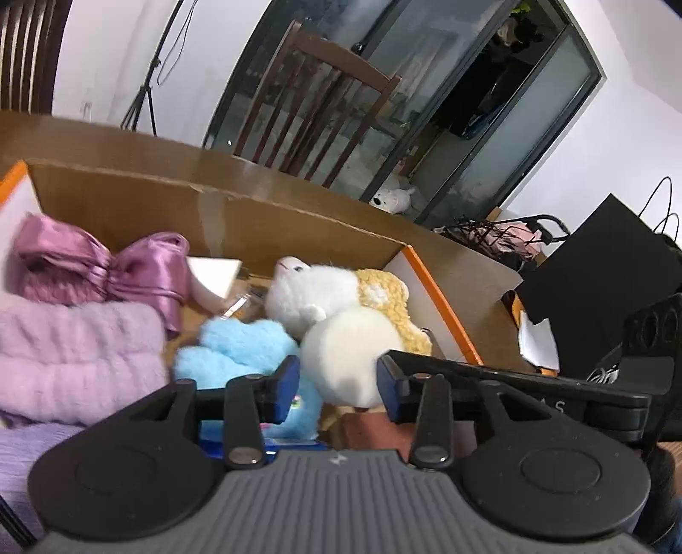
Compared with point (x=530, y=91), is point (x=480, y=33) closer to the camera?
yes
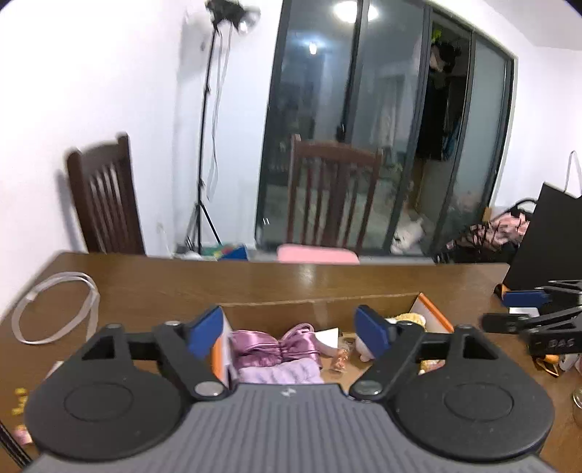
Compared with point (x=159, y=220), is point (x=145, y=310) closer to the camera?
yes
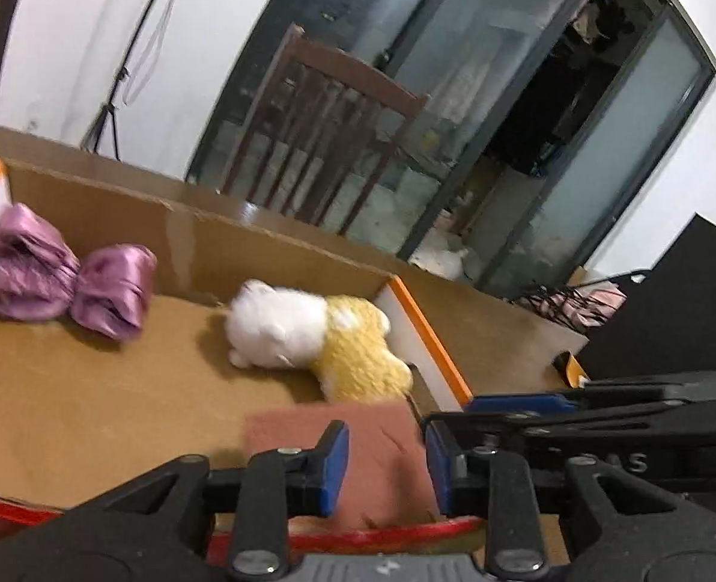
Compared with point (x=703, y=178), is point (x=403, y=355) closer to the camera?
yes
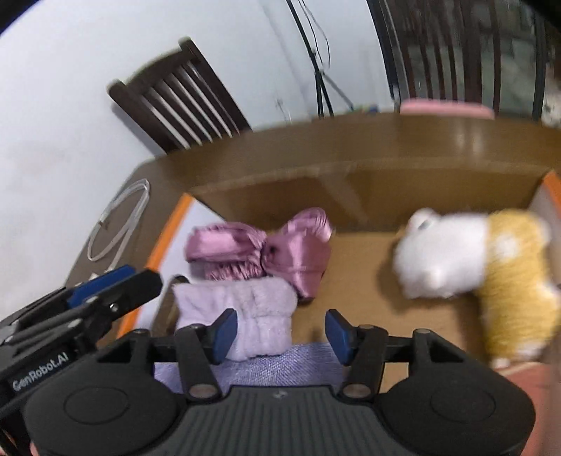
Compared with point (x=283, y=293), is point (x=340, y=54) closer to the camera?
no
